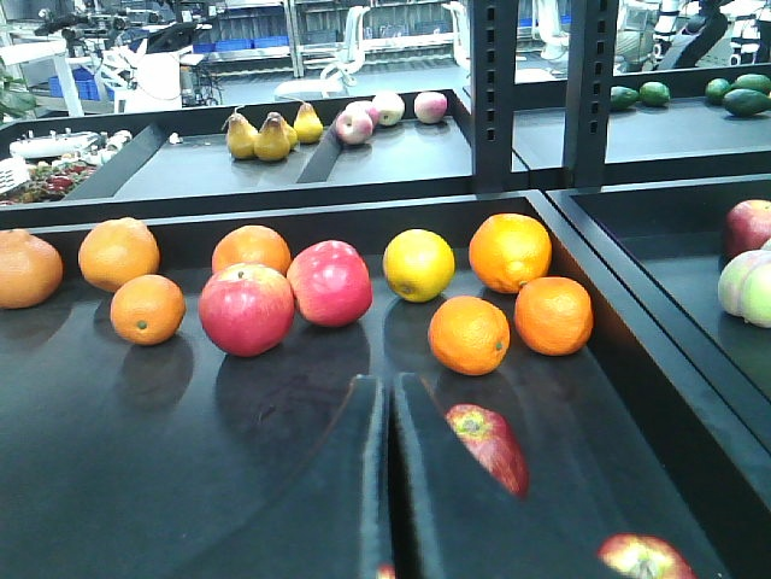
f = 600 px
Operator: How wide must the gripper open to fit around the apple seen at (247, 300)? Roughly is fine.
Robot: 9cm
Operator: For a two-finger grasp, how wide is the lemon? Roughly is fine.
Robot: 8cm
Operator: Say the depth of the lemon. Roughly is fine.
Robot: 67cm
